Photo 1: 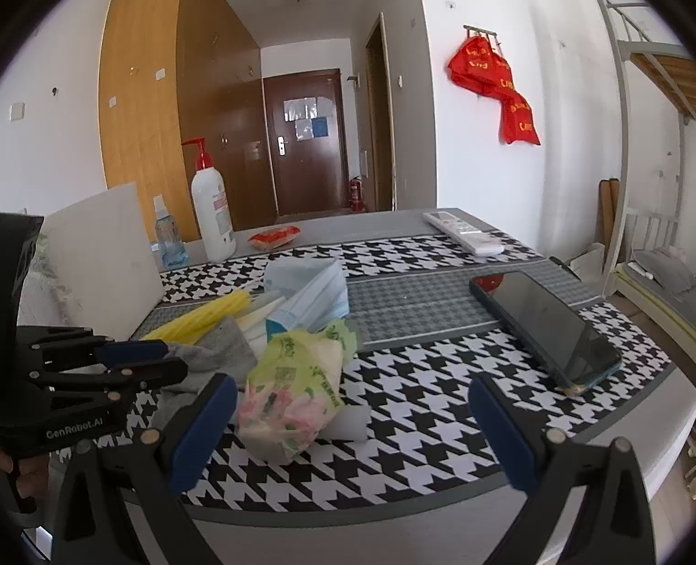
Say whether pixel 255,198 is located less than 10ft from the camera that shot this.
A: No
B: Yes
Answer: B
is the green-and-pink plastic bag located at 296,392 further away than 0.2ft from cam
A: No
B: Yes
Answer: B
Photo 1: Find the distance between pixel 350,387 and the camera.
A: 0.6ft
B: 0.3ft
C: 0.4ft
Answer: A
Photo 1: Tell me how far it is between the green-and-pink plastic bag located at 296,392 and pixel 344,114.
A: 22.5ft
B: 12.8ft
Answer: B
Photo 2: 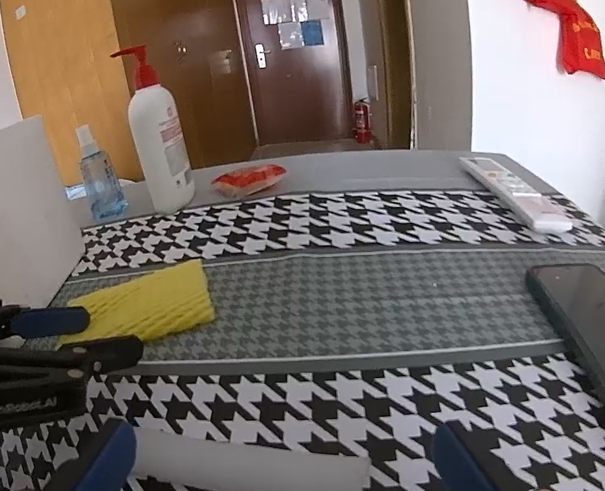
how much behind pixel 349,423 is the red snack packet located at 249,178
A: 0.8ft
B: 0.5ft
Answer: A
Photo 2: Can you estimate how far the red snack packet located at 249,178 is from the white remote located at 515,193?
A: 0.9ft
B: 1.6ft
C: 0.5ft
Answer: A
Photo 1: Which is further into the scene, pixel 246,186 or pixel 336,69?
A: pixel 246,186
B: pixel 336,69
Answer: B
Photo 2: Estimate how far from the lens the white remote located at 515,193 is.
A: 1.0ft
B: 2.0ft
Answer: A
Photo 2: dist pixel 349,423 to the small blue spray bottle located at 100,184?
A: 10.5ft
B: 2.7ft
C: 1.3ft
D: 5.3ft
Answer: C
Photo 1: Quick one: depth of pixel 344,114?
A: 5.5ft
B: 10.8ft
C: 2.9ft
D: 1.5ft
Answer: B
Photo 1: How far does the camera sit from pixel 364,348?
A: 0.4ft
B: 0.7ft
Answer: B
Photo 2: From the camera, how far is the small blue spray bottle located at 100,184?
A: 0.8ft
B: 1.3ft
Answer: B
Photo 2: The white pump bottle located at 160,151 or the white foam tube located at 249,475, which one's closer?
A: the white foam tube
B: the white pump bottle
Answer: A
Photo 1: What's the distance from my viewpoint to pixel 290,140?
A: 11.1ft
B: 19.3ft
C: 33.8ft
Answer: A
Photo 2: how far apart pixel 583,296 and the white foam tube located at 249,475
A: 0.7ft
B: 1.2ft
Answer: A
